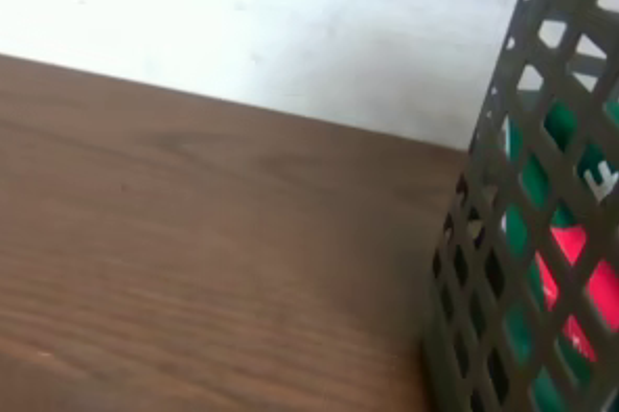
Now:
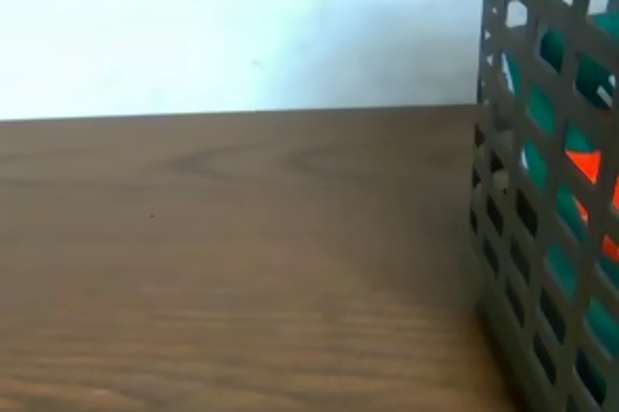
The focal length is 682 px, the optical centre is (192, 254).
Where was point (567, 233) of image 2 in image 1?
[532, 302]
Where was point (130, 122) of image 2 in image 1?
[117, 85]
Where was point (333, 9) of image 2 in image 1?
[341, 23]
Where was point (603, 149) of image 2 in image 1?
[589, 235]
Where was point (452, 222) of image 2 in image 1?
[410, 258]
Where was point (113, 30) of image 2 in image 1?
out of view
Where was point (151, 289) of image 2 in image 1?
[111, 260]
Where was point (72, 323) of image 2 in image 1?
[25, 277]
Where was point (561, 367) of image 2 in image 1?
out of view
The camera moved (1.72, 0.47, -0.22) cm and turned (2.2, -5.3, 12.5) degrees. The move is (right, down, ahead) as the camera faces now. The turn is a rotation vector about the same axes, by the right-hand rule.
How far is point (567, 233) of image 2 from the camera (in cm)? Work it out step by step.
Match in image 1: (532, 302)
Lens distortion: small
Without the rotation = (532, 302) rotated by (-2.2, 5.3, -12.5) degrees = (620, 245)
Disparity in x = 620 − 567 = 53 px
Pixels from centre = 620 − 192 = 428 px
Depth = (focal length × move right − pixels from centre × move ahead) ÷ disparity = (682 × 1.72 − 428 × (-0.22)) ÷ 53 = (1173.04 − (-94.16)) ÷ 53 = 1267.2 ÷ 53 = 23.9 cm
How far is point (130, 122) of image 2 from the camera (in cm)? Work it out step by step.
Match in image 1: (117, 85)
Lens distortion: small
Without the rotation = (117, 85) rotated by (-2.2, 5.3, -12.5) degrees = (149, 127)
Disparity in x = 149 − 130 = 19 px
Pixels from centre = 149 − 192 = -43 px
Depth = (focal length × move right − pixels from centre × move ahead) ÷ disparity = (682 × 1.72 − (-43) × (-0.22)) ÷ 19 = (1173.04 − 9.46) ÷ 19 = 1163.58 ÷ 19 = 61.2 cm
